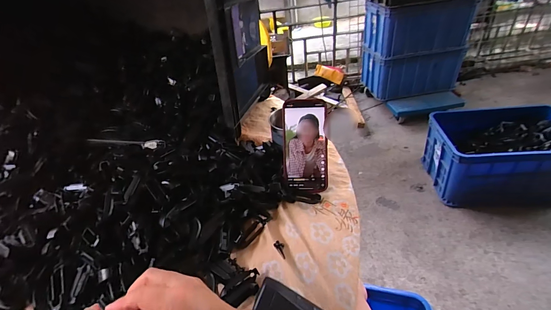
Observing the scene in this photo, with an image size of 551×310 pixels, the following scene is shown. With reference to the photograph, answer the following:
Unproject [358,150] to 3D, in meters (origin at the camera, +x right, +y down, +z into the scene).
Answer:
(0.580, -0.031, 2.035)

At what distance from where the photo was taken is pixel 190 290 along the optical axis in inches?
10.77

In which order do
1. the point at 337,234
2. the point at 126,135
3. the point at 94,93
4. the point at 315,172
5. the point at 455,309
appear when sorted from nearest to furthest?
the point at 337,234 < the point at 315,172 < the point at 126,135 < the point at 94,93 < the point at 455,309

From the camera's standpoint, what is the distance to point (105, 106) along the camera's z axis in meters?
0.700

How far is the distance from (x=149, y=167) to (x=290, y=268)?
0.279 m

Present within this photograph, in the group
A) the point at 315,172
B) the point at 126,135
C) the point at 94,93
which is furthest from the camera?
the point at 94,93

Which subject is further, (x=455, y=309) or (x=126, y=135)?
(x=455, y=309)

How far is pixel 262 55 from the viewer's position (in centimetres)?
74.1

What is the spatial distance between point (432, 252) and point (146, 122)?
1.416m

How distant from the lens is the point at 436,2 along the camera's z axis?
1.773 meters

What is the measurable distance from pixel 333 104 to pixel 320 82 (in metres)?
0.371

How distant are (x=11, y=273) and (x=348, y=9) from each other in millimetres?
2710

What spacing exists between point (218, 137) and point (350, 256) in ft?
1.016

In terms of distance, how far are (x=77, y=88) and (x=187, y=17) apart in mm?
331

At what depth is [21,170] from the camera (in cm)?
58.6

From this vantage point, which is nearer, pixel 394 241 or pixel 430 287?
pixel 430 287

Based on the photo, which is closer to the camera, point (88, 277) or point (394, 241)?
point (88, 277)

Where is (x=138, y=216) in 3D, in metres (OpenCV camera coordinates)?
(-0.198, 0.088, 0.420)

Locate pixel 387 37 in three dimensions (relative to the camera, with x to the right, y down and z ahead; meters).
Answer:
(0.740, -0.777, 1.920)

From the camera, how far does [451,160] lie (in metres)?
1.463

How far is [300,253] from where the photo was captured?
41.9 cm

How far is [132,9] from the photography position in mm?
777

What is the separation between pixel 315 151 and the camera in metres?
0.513
